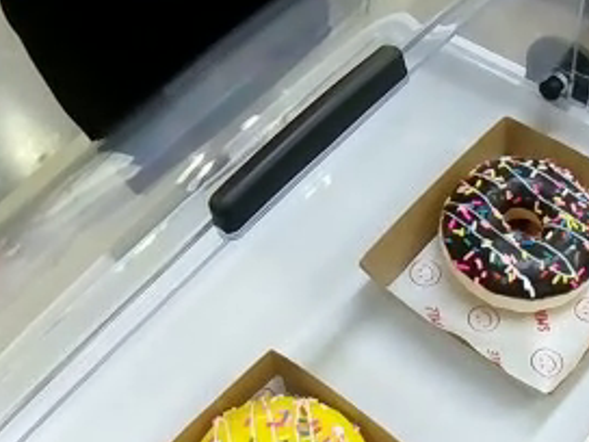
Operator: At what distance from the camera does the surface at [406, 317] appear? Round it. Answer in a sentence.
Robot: From where the picture was taken, the surface at [406, 317] is about 44 centimetres away.
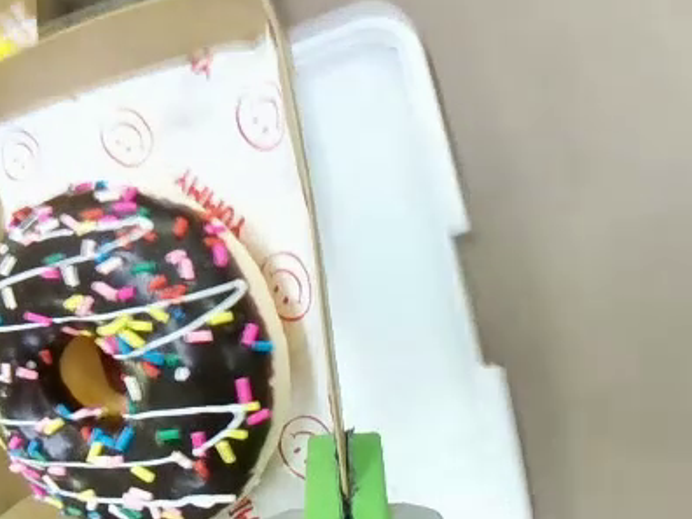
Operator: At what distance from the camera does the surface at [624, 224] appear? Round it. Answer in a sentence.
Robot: From where the picture was taken, the surface at [624, 224] is about 43 centimetres away.
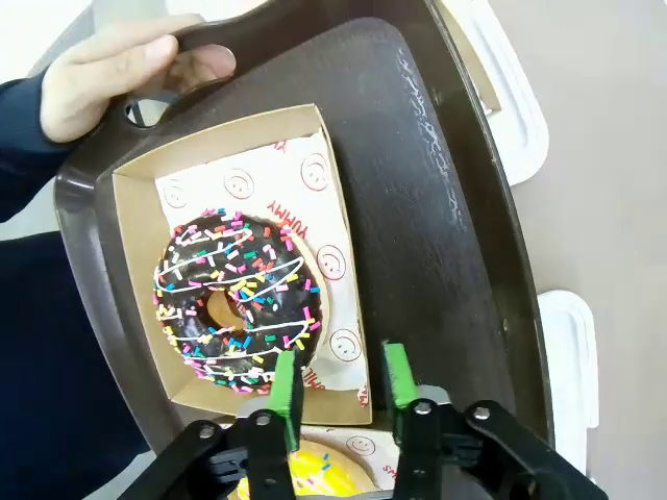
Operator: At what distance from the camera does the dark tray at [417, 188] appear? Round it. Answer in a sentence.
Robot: From where the picture was taken, the dark tray at [417, 188] is about 16 centimetres away.
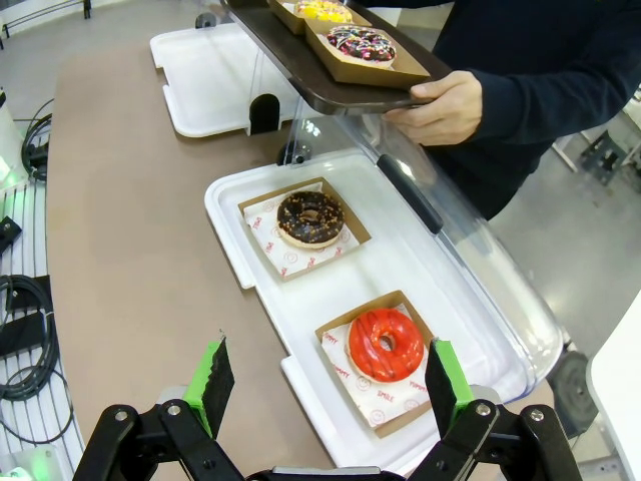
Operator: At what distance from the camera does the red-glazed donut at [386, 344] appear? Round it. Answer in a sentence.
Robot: From where the picture was taken, the red-glazed donut at [386, 344] is about 41 centimetres away.
